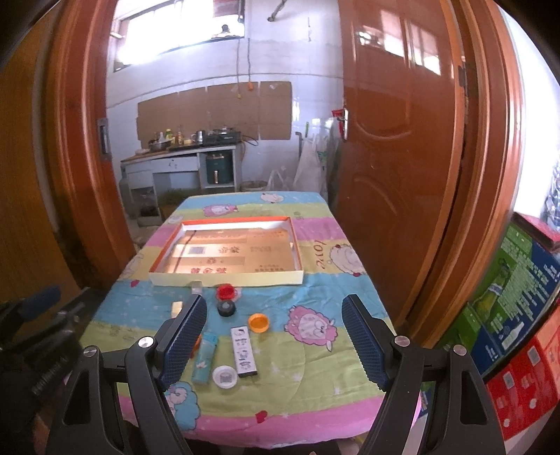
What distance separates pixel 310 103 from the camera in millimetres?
1943

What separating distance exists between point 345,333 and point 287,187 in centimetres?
144.9

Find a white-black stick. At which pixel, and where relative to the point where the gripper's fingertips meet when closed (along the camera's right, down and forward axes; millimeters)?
(243, 351), offset (-45, 113, 132)

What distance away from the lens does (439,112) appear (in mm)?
373

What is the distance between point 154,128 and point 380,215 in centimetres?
248.0

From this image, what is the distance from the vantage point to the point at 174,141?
202.3 centimetres

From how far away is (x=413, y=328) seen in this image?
608 mm

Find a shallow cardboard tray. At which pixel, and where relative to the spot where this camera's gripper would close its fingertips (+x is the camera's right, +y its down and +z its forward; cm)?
(224,278), offset (-9.4, 3.3, 24.6)

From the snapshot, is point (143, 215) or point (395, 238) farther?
point (143, 215)

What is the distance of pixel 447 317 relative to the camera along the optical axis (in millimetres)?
461

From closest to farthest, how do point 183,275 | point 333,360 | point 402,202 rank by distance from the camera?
point 333,360 < point 183,275 < point 402,202

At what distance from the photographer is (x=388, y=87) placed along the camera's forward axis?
56.8 cm

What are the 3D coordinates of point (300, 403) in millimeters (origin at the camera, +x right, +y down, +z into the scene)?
(28, 196, 203)

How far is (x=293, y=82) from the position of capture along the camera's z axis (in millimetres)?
1818

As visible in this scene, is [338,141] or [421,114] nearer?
[421,114]

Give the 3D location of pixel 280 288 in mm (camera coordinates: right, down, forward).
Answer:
(7, 87, 378)

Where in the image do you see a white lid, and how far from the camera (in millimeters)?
(225, 376), 232 millimeters

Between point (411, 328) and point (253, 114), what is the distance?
2247mm

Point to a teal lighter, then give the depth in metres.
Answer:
(205,358), 0.248 metres

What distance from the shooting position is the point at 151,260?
44.9 centimetres

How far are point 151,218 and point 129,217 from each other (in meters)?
0.510
